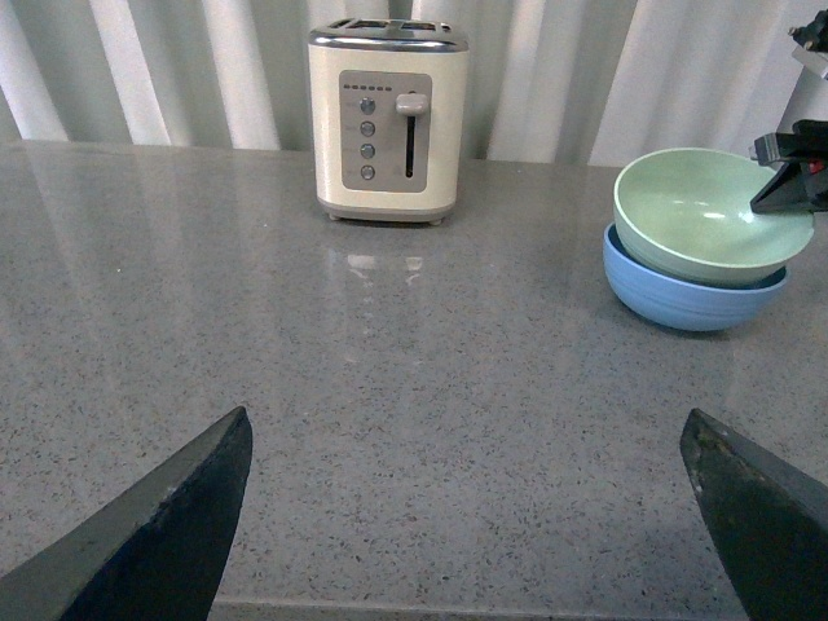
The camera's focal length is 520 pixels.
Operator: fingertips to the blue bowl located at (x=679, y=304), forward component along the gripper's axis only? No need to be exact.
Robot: 234 mm.
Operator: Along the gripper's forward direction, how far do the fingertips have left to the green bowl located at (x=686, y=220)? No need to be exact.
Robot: That'd be 332 mm.
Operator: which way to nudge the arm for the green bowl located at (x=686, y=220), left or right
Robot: Right, as far as I can tell.
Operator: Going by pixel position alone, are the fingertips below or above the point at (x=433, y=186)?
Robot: In the shot, the fingertips are below the point at (x=433, y=186).
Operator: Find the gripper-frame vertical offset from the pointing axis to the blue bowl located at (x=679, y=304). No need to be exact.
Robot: Move 100 mm down.
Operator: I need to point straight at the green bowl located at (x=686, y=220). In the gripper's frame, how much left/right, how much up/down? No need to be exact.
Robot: Move 218 mm right and 74 mm down.
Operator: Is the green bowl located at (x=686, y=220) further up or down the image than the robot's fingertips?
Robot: In the image, the green bowl located at (x=686, y=220) appears further up.
